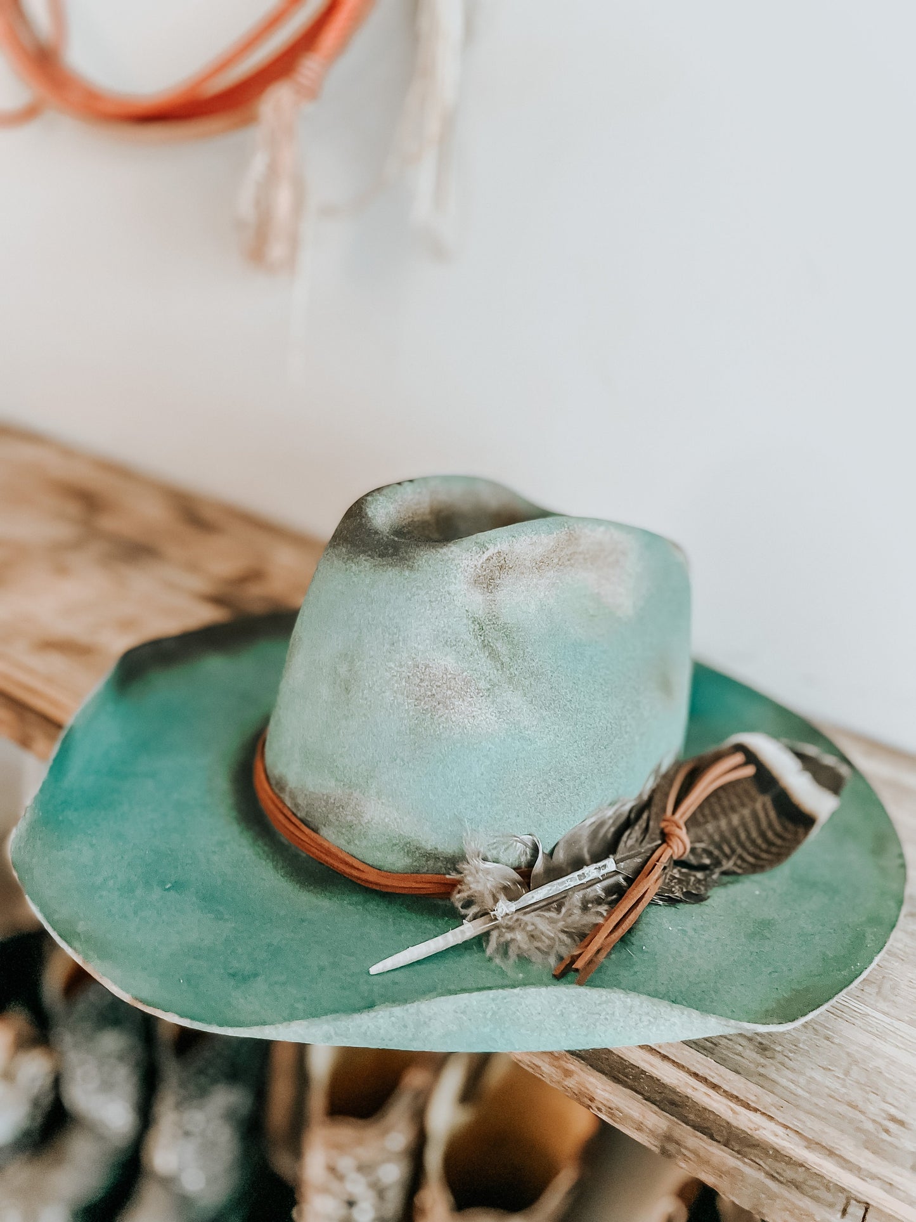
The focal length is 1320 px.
In the real world, how wide is the hat crown at x=475, y=673 (m)? A rough figure will do. Digits only. Answer: 0.16
What width must the gripper clear to close on the cream macrame tassel at x=277, y=172 (m)? A rough figure will do. Digits only. Answer: 0.03
Ignore everything else; how wide is the feather at x=635, y=836 (m)? A rough figure will do. Digits only. Answer: 0.05
Please tell me how long the cream macrame tassel at x=277, y=172 is. Use m. A rough figure will do. Digits only. Answer: 0.13
Along whichever side is longest, how long is the hat brim at x=312, y=933 (m)? A rough figure will do. Digits only. Answer: 0.35
Taking depth into account, what's the distance between the hat crown at x=475, y=673 and the cream macrame tassel at x=277, y=172 (m)? A rough figure will do. Digits only. Answer: 0.39
Estimate, in the real 3D scene, the distance from the hat brim at x=312, y=933 to the orange leather cord at x=653, y=864. Use m. A rough figure will do. Digits only. Answer: 0.14
